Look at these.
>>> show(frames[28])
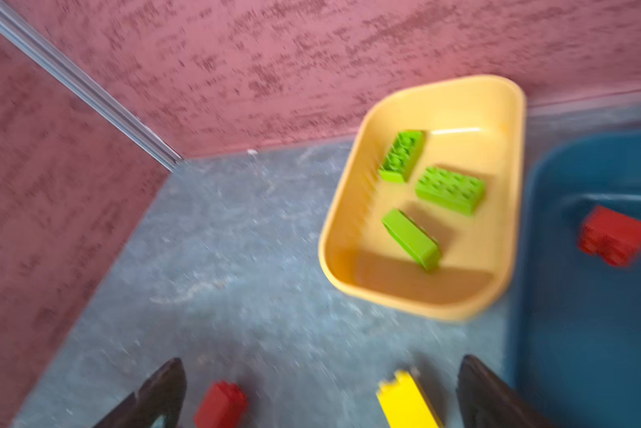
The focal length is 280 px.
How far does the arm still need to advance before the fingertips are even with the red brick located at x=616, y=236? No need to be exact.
Looking down the gripper's axis, the fingertips are behind the red brick located at x=616, y=236 by 11 cm.

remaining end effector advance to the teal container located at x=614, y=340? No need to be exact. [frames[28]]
Measured along the approach axis, the fingertips are short of the teal container located at x=614, y=340 by 8 cm.

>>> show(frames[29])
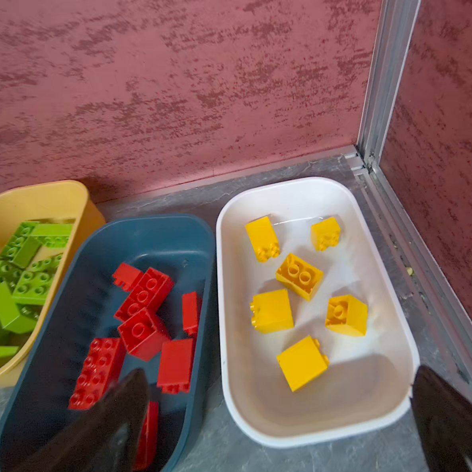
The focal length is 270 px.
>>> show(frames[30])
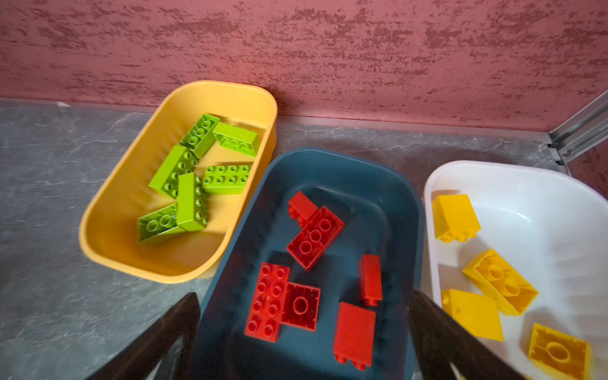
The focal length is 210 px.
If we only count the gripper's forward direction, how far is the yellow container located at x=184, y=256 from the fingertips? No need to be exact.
In the pointing direction, the distance still to close between the jaws and the yellow container located at x=184, y=256 is 13 cm.

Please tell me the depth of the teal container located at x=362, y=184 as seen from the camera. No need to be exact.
The teal container located at x=362, y=184 is at a depth of 25 cm.

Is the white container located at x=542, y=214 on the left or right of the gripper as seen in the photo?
Relative to my fingers, the white container located at x=542, y=214 is on my right.

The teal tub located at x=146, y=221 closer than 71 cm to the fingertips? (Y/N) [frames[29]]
Y

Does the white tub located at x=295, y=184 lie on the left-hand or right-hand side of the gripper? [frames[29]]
Compared with the jaws, the white tub located at x=295, y=184 is off to the right.

